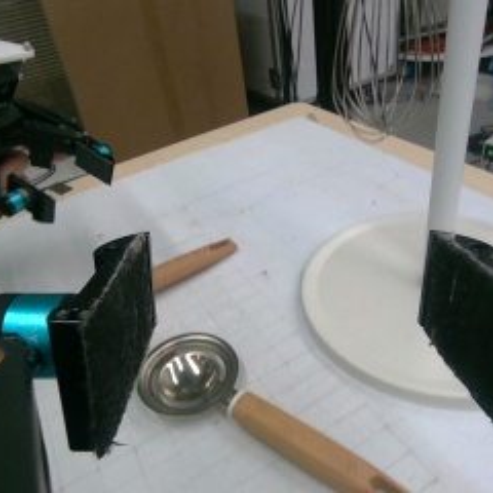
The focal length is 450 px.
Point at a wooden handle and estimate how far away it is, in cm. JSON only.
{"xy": [339, 467], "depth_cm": 24.4}
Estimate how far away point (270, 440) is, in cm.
26.6
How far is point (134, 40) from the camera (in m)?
1.787
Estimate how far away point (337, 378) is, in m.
0.309
